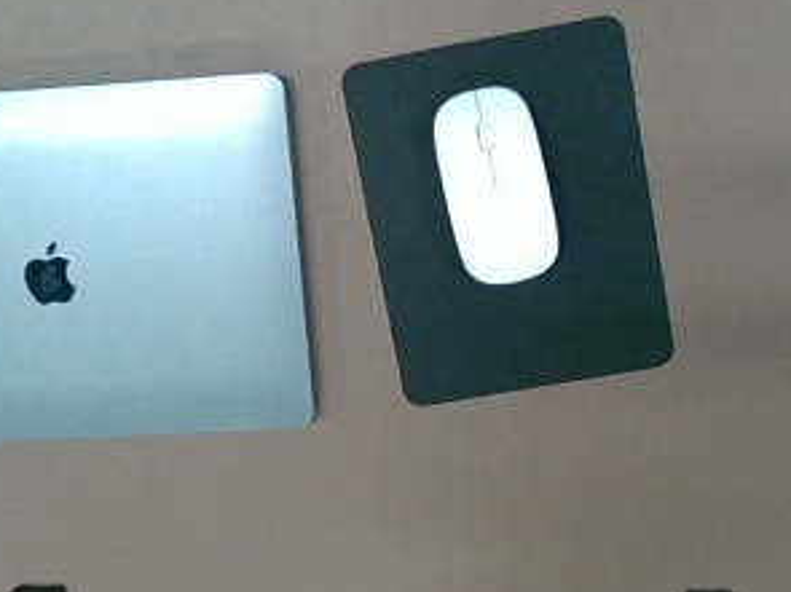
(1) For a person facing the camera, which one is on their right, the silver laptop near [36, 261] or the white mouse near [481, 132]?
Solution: the silver laptop
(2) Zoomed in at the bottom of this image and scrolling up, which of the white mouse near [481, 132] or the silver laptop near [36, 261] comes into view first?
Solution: the silver laptop
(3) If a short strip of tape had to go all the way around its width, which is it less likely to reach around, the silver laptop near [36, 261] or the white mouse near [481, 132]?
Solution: the silver laptop
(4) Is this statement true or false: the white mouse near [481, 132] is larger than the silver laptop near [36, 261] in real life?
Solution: false
